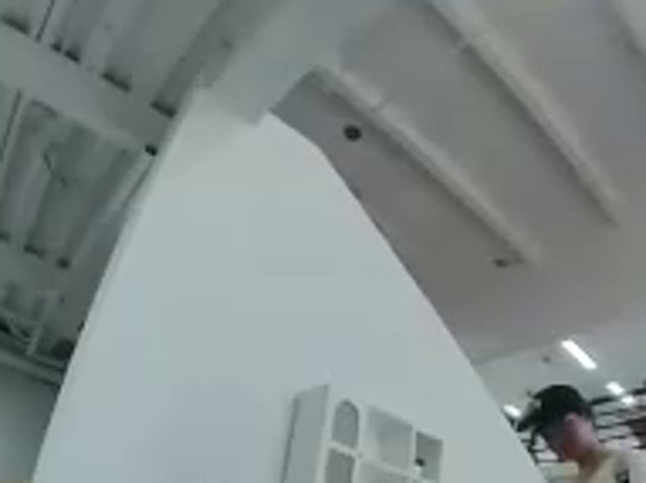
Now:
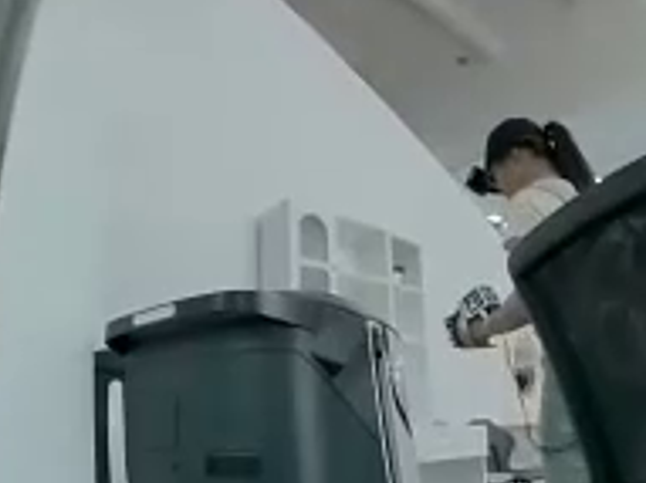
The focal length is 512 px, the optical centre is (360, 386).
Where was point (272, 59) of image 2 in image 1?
[335, 248]
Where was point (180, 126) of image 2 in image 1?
[244, 298]
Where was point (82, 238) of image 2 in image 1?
[148, 407]
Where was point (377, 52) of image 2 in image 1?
[425, 244]
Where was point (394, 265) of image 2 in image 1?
[415, 457]
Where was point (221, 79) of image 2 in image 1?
[288, 260]
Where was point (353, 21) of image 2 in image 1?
[408, 214]
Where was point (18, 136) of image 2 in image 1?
[110, 300]
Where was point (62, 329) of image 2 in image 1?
out of view
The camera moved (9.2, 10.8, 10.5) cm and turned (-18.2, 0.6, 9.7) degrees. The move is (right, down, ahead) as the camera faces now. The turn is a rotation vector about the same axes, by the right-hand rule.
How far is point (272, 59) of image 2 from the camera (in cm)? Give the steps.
In image 1: (335, 248)
Lens distortion: too large to triangulate
Depth ≈ 258.8 cm
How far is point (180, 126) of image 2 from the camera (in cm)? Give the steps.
In image 1: (244, 298)
Lens distortion: too large to triangulate
Depth ≈ 217.5 cm
